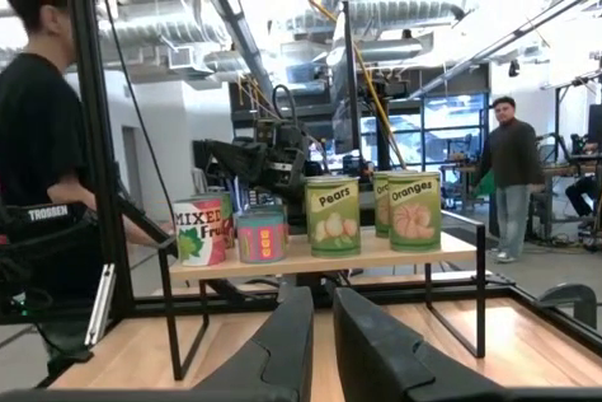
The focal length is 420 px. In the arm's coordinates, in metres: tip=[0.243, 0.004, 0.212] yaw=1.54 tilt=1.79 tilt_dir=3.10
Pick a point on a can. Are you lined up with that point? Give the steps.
Can: at (413, 191)
Where the gripper would land if lowered vertically: below the image
Error right in the image ≈ 0.145 m
Error up in the image ≈ 0.405 m
Image right, in the arm's axes = (cos(yaw), sin(yaw)) = (cos(1.54), sin(1.54)) = (0.031, 1.000)
Image up, in the arm's axes = (-sin(yaw), cos(yaw)) = (-1.000, 0.031)
Move = error right * image right + error up * image up = 0.145 * (0.031, 1.000) + 0.405 * (-1.000, 0.031) = (-0.401, 0.158) m
New position = tip + move = (0.243, 0.004) + (-0.401, 0.158) = (-0.158, 0.162) m
Length of the move = sqrt((-0.401)^2 + 0.158^2) = 0.431 m
Lined up (within 0.02 m)? 0.431 >= 0.02, so no
